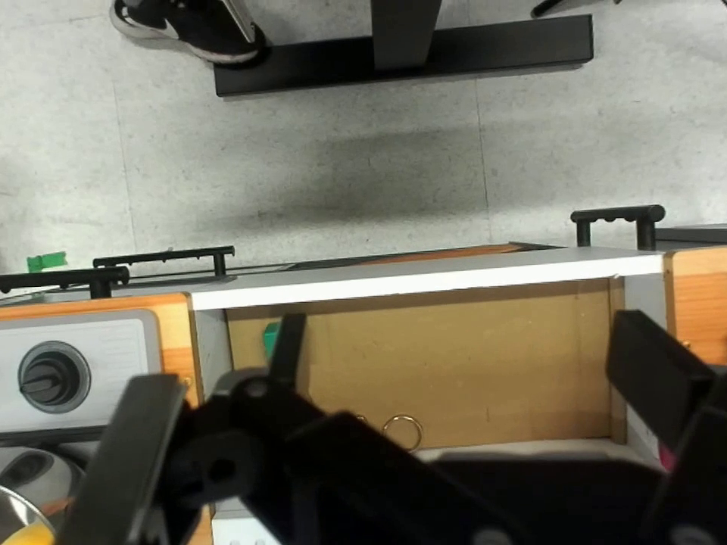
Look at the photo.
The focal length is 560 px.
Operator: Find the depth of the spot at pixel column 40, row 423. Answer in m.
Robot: 0.390
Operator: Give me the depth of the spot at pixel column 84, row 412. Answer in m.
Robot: 0.389
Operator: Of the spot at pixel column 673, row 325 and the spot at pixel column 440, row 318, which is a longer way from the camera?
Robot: spot at pixel column 440, row 318
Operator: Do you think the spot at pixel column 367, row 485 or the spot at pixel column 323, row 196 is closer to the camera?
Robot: spot at pixel column 367, row 485
